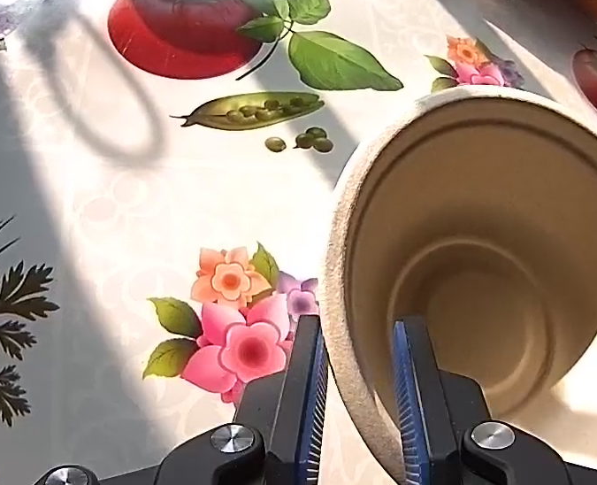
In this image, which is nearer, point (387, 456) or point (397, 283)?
point (387, 456)

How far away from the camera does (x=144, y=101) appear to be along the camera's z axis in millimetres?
195

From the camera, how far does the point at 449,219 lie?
0.176 m

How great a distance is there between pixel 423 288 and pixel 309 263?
0.039m

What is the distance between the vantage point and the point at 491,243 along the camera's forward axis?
7.25 inches

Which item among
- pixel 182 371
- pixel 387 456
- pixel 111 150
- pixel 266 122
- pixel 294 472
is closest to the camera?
pixel 294 472

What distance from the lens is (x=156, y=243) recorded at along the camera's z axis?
0.566ft

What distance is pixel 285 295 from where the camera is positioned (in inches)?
6.90

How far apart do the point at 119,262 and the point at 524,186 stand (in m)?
0.137

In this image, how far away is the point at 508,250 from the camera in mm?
185

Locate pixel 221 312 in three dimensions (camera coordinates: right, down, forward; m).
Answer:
(-0.024, 0.022, 0.168)

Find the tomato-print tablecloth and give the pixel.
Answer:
(22, 150)

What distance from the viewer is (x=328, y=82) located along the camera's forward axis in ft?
0.724

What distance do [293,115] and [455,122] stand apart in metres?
0.073

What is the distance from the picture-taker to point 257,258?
0.178 meters

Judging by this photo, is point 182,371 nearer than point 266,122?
Yes

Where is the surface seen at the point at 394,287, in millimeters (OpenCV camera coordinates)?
(30, 14, 169)

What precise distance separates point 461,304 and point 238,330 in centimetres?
7.5
